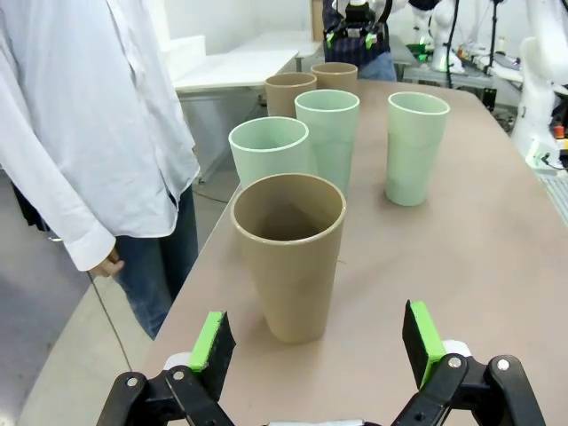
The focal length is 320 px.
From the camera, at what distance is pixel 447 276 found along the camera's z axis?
37.0 cm

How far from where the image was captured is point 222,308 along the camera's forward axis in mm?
362

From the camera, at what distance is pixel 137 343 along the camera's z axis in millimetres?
1277

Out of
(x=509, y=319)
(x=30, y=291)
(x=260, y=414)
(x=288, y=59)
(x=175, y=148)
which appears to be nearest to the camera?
(x=260, y=414)

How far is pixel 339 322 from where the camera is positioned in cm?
33.8

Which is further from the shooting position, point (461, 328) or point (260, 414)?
point (461, 328)

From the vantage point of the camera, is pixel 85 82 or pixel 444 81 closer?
pixel 85 82

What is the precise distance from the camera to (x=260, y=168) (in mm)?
324

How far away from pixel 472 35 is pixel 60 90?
3041 mm

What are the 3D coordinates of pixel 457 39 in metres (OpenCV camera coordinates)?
(1.525, -1.584, 2.246)

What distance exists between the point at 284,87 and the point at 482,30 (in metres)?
2.872

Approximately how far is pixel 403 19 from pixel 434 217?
2.880 m

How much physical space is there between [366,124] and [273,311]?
57.4 cm

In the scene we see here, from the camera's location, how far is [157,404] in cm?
8.3

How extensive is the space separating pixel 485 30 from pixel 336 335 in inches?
123.10

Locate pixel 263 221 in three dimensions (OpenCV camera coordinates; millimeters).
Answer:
(-19, 2, 281)

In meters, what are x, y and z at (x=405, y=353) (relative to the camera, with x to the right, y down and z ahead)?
(0.125, 0.140, 0.299)

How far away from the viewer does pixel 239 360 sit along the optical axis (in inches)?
12.20

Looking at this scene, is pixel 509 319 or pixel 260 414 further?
pixel 509 319

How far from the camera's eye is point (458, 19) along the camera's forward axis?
2140 millimetres

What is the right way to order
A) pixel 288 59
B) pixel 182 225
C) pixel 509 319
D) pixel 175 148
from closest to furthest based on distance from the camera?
pixel 509 319 < pixel 175 148 < pixel 182 225 < pixel 288 59

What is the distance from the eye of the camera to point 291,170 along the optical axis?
0.336m

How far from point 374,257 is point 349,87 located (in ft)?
1.085
